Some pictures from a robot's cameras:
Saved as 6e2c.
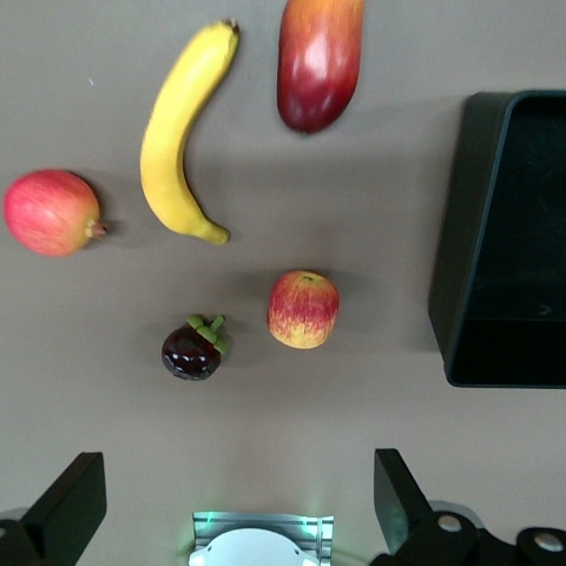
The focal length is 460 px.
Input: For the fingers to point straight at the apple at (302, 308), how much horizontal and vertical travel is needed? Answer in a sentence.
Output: To line the gripper up with the apple at (302, 308), it should move 3.8 cm right and 2.1 cm up.
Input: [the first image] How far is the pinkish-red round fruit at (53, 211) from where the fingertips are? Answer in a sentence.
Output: Measured at the fingertips, my distance to the pinkish-red round fruit at (53, 211) is 30.8 cm.
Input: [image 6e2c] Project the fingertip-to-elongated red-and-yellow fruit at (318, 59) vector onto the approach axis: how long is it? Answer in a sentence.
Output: The forward distance from the fingertips along the gripper's pointing direction to the elongated red-and-yellow fruit at (318, 59) is 18.9 cm.
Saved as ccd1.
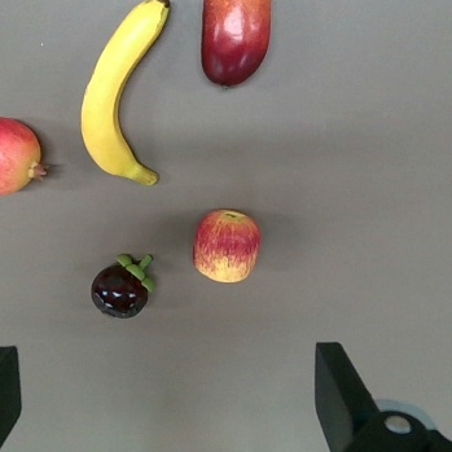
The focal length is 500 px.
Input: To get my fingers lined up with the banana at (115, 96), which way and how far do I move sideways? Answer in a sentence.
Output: The side-to-side move that centers the gripper on the banana at (115, 96) is 7.5 cm left.
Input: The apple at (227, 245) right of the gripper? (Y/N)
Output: Y.
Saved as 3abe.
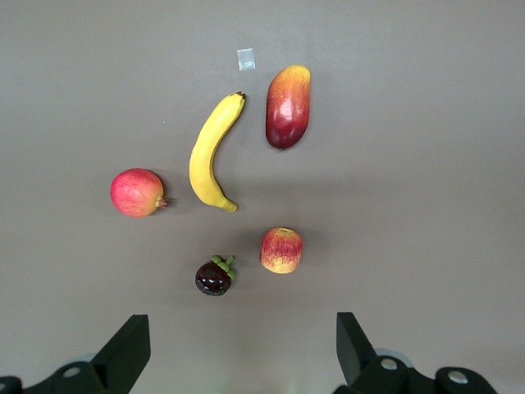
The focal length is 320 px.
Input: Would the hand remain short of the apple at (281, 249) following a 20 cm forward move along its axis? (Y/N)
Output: Y.
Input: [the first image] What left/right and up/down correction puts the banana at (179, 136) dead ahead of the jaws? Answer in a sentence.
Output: Lining up the fingers on the banana at (179, 136) means moving them 6.7 cm left and 17.0 cm up.
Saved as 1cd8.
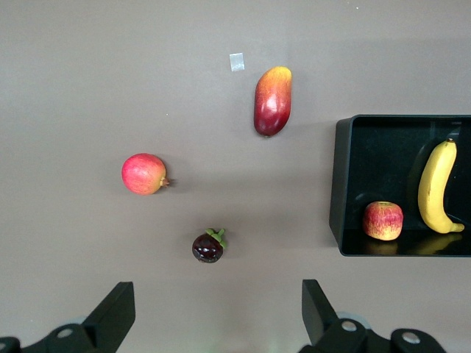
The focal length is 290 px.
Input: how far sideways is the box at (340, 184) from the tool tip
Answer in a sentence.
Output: The left/right displacement of the box at (340, 184) relative to the tool tip is 19.0 cm right.
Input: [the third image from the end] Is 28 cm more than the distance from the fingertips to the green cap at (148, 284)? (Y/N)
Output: N.
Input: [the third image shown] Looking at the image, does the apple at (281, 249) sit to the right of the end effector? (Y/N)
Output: Y.
